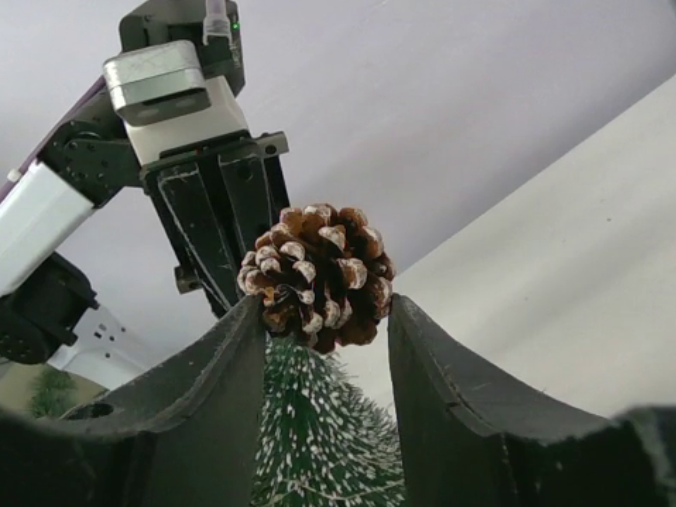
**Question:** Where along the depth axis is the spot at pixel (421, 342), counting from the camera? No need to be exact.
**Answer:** 0.10 m.

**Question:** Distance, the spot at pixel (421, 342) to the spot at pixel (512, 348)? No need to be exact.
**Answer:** 0.56 m.

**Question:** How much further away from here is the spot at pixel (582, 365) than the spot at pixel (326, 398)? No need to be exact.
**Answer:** 0.31 m.

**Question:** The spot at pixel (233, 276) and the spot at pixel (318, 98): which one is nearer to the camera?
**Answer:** The spot at pixel (233, 276).

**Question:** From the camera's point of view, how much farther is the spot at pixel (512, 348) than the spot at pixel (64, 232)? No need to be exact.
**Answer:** 0.19 m.

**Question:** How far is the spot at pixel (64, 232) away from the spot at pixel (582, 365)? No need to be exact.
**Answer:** 0.50 m.

